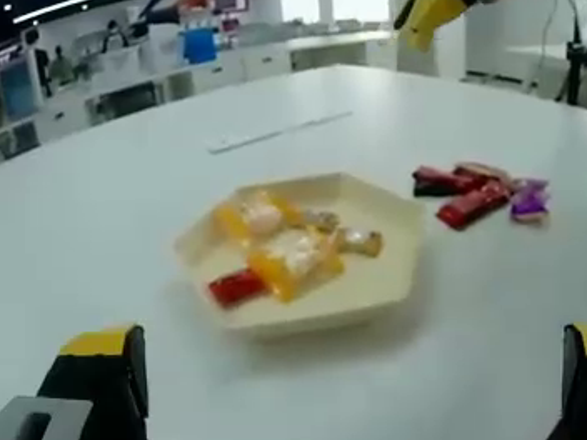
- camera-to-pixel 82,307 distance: 286 millimeters
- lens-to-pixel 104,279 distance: 320 millimeters
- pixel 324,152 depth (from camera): 526 millimeters
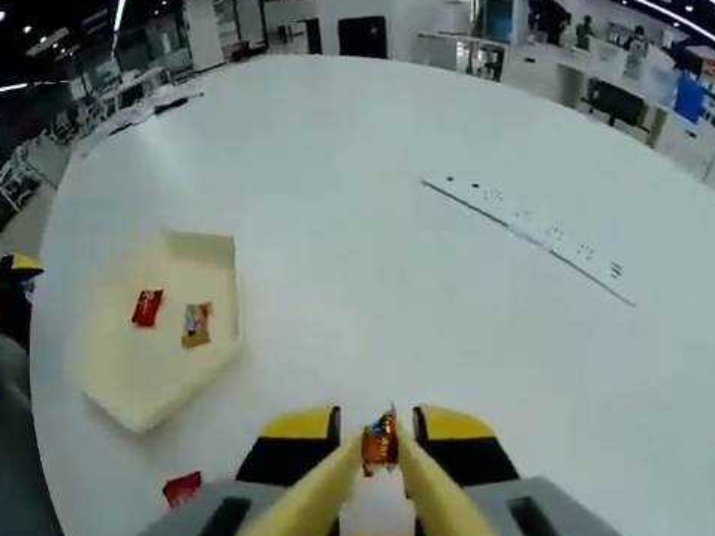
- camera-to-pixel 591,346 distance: 208 millimeters
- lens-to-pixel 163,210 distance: 406 millimeters
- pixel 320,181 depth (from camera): 403 millimeters
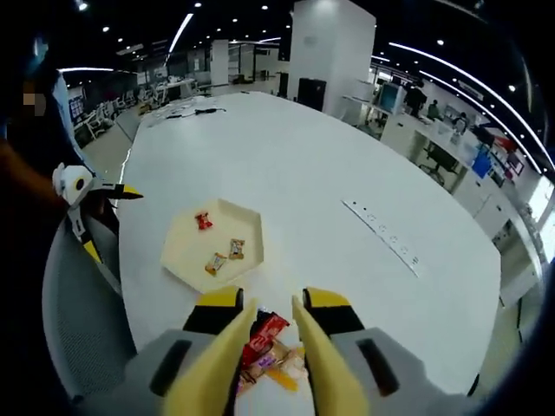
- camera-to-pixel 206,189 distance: 473 millimeters
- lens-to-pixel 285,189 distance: 492 millimeters
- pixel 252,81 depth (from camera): 5435 millimeters
